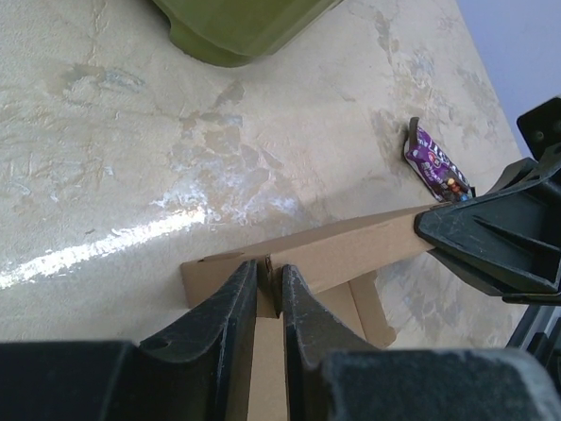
In three-dimensional space, how far apart are the surface at (261, 415) and the surface at (152, 249)? Reply in plain English.
Answer: Around 11.6 cm.
From the camera's point of view, is the small purple packet more than 90 cm away?
Answer: No.
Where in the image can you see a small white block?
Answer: There isn't a small white block in this view.
Who's closer to the camera, the surface at (452, 75) or the surface at (42, 326)? Reply in plain English.
Answer: The surface at (42, 326) is closer.
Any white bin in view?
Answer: No.
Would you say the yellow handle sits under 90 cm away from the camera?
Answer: This image doesn't seem to have a yellow handle in it.
